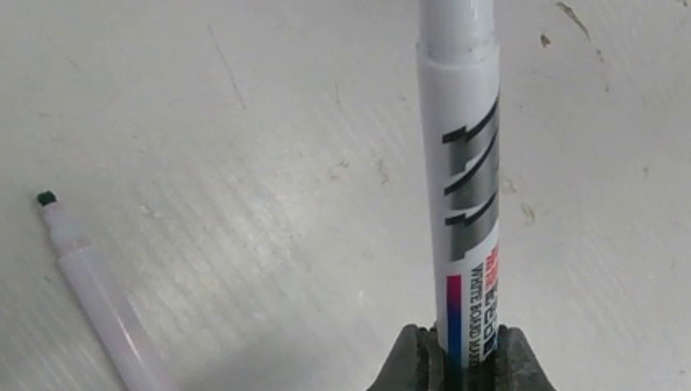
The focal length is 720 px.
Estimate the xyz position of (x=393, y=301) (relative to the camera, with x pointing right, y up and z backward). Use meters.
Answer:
(0.014, -0.031, -0.210)

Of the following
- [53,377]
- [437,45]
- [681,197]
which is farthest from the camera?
[681,197]

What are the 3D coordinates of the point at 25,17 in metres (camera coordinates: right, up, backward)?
(-0.075, 0.042, -0.191)

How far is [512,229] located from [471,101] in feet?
0.49

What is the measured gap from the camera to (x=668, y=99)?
25.7 cm

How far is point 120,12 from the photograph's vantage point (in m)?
0.20

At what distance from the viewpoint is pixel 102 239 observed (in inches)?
7.42

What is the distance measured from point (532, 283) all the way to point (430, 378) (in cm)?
12.5

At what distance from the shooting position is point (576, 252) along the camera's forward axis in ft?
0.76

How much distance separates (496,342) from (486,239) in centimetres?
2.5

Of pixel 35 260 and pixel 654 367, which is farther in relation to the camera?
pixel 654 367

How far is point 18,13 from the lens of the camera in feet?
0.63

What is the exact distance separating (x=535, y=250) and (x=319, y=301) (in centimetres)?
7.5

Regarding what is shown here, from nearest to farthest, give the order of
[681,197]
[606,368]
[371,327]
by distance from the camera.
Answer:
1. [371,327]
2. [606,368]
3. [681,197]

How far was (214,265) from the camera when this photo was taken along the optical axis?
19.5 cm

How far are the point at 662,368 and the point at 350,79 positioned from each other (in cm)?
14.9

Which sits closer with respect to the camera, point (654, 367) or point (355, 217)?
point (355, 217)

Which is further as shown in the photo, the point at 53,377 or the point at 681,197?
the point at 681,197

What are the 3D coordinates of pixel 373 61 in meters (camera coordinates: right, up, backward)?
(0.009, 0.040, -0.219)

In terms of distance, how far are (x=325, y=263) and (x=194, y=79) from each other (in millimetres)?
60

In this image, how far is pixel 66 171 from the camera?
0.19 m

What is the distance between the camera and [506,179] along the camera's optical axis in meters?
0.23

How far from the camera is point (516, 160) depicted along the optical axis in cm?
23.0
